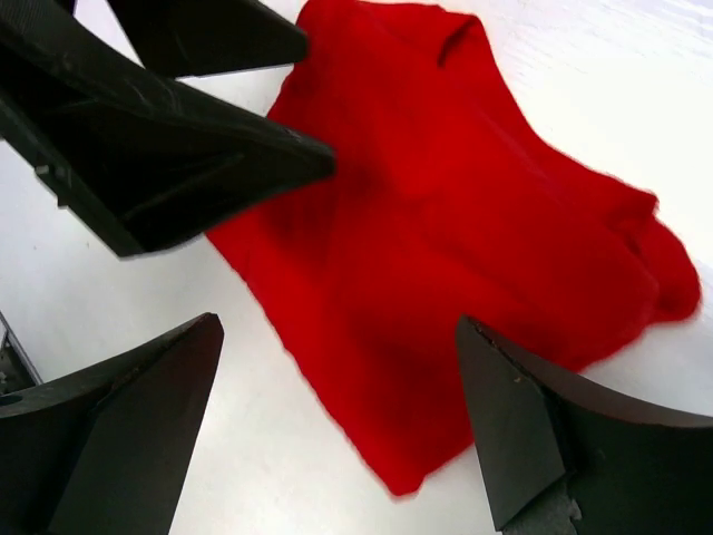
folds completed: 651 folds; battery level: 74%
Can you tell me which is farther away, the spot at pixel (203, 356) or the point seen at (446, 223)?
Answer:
The point seen at (446, 223)
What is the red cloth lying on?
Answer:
A white surface
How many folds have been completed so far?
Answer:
651 folds
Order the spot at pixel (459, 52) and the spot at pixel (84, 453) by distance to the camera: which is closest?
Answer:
The spot at pixel (84, 453)
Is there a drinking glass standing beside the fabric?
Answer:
No, there isn't
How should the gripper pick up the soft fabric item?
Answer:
Pinch a raised fold gently and lift it slowly so it doesn't slip out.
